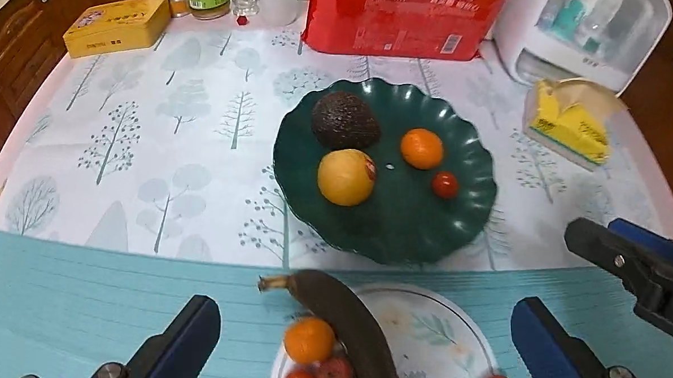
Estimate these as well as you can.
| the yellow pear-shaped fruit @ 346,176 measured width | 0.05 m |
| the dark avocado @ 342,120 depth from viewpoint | 0.33 m |
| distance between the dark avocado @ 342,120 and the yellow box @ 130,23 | 0.39 m |
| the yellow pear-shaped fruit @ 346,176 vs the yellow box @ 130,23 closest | the yellow pear-shaped fruit |
